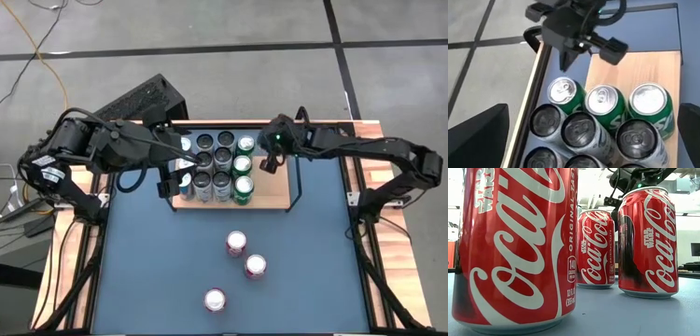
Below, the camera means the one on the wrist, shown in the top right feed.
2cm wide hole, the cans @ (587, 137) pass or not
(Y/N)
N

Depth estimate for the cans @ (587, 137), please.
In camera coordinates, the cans @ (587, 137) has a depth of 14.7in.

